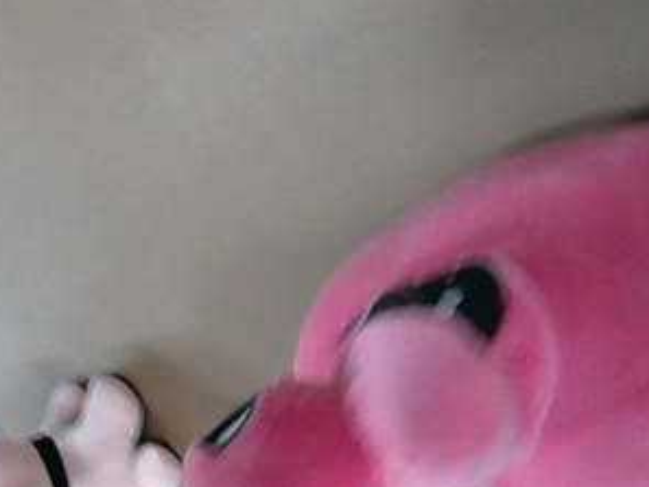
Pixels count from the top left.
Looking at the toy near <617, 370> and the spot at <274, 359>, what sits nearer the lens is the toy near <617, 370>.
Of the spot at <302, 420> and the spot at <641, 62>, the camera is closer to the spot at <302, 420>.
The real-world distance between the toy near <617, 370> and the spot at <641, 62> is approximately 14 cm.
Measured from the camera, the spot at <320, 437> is 20 cm away.
